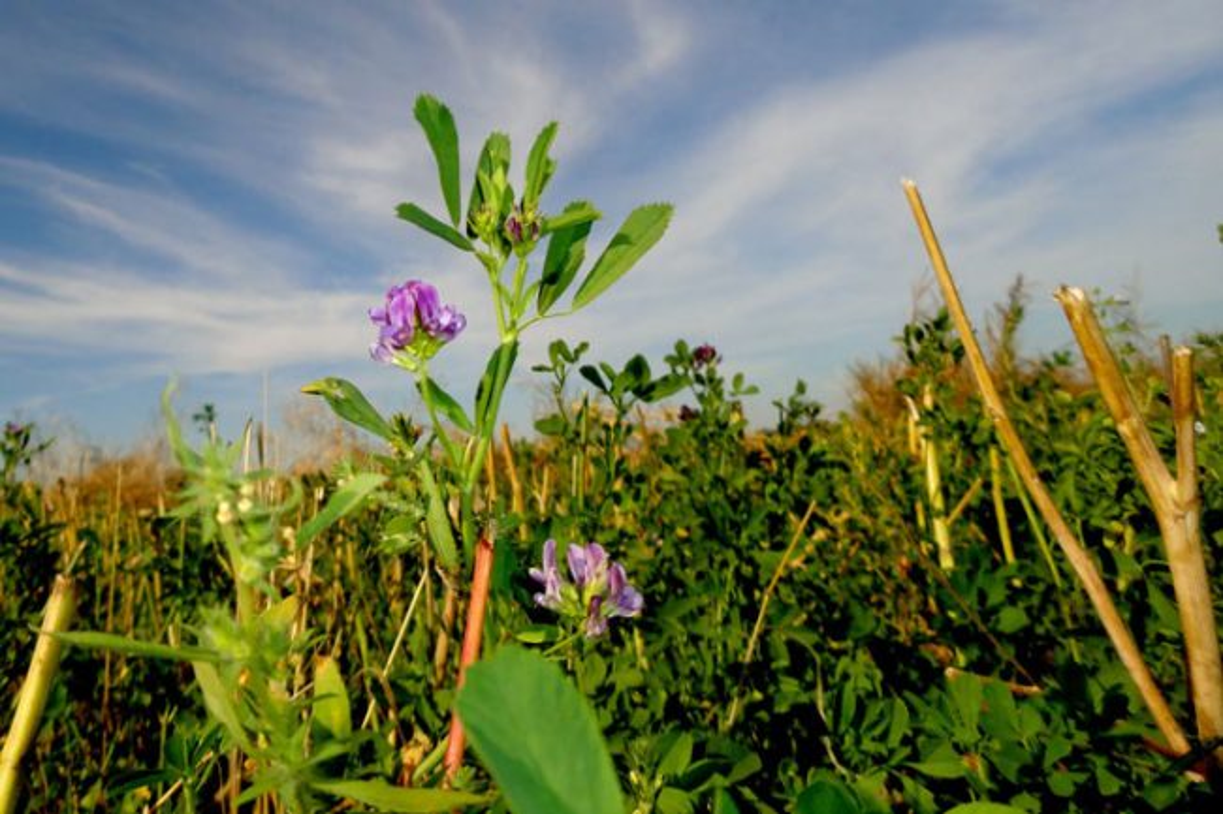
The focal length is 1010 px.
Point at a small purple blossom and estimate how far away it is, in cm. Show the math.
Position in the image: (586, 587)
Opposite edges: (533, 568), (638, 613)
Size in pixels = √((638 - 533)² + (613 - 568)²) = 114 px
Actual size ≈ 3.0 cm
Depth = focal length · actual size / size in pixels = 1010 · 3.0 / 114 = 26.6 cm
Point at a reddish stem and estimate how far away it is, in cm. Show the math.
Position in the image: (471, 645)
Opposite edges: (448, 781), (488, 534)
Size in pixels = √((488 - 448)² + (781 - 534)²) = 250 px
Actual size ≈ 5.1 cm
Depth = focal length · actual size / size in pixels = 1010 · 5.1 / 250 = 20.6 cm
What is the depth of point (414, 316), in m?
0.235
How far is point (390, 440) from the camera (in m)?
0.229
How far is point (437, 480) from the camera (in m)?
0.223
